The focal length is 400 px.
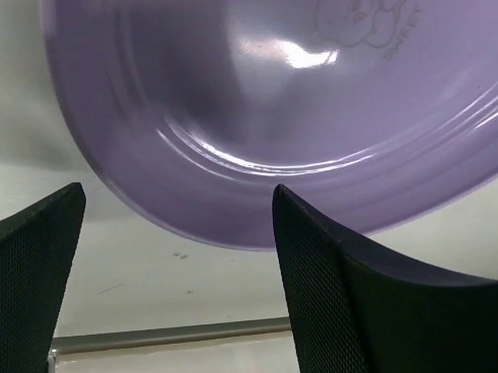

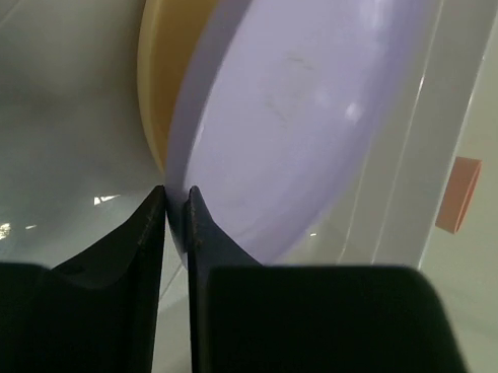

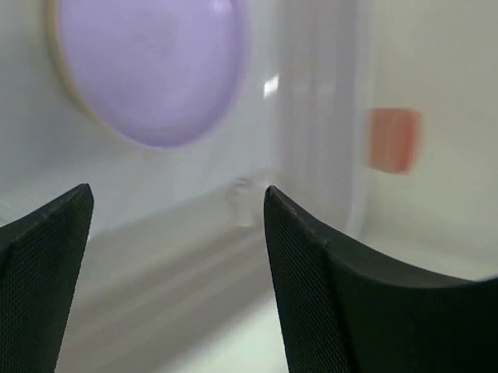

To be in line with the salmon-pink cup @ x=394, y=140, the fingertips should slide 10 inches right.
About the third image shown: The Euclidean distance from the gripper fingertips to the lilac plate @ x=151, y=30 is 10 inches.
